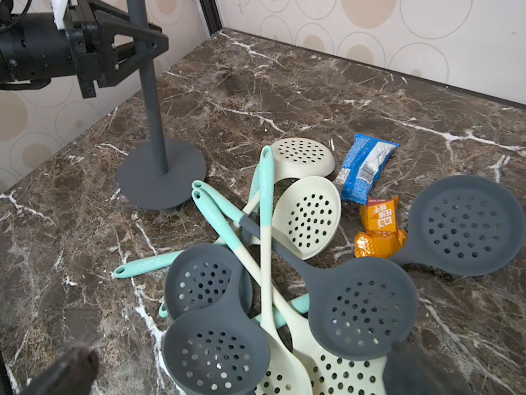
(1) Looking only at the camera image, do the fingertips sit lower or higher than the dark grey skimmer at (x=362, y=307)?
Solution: lower
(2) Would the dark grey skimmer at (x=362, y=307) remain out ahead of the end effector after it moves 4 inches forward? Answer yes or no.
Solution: yes
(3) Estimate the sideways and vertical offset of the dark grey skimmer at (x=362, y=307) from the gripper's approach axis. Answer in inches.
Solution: right by 4.5; down by 5.8
